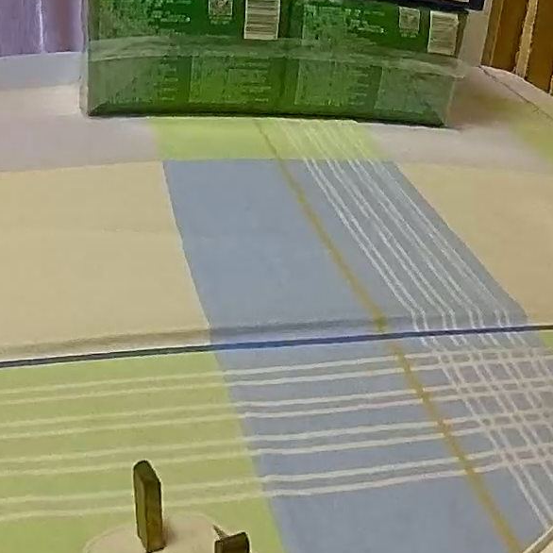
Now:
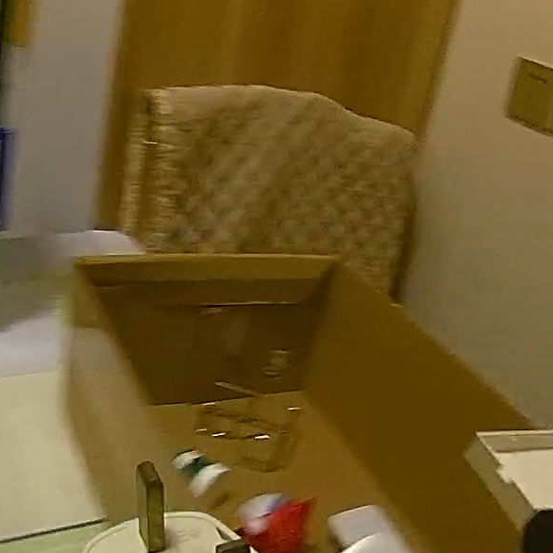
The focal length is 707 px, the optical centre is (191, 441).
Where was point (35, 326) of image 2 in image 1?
[490, 132]
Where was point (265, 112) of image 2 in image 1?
out of view
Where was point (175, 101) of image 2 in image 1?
out of view
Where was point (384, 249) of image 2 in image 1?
out of view
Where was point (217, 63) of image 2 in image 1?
out of view
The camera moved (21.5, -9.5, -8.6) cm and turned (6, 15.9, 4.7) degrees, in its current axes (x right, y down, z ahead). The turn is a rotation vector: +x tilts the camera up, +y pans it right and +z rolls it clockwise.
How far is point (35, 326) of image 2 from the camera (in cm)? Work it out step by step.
Match in image 1: (490, 132)
Lens distortion: too large to triangulate
Depth by eye ≈ 63.4 cm
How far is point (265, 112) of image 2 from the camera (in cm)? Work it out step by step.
Match in image 1: out of view, so can't triangulate
Depth by eye ≈ 78.1 cm
